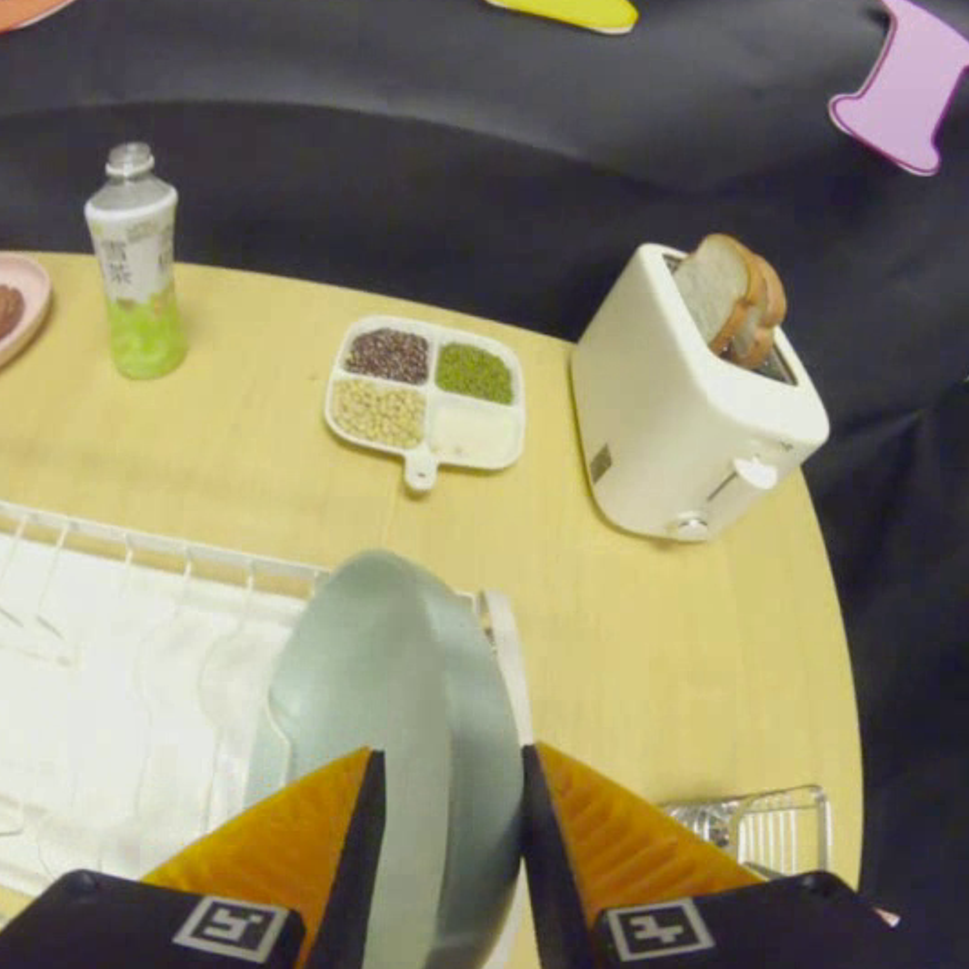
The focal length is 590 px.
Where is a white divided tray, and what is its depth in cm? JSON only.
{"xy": [428, 391], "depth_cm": 48.7}
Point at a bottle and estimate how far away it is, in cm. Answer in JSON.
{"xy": [133, 262], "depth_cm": 32.2}
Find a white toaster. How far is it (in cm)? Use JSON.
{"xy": [686, 402], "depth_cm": 36.0}
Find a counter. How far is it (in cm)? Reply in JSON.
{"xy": [228, 457], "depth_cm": 41.2}
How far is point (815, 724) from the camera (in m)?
0.429
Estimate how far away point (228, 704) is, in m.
0.310
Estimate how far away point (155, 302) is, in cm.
36.9
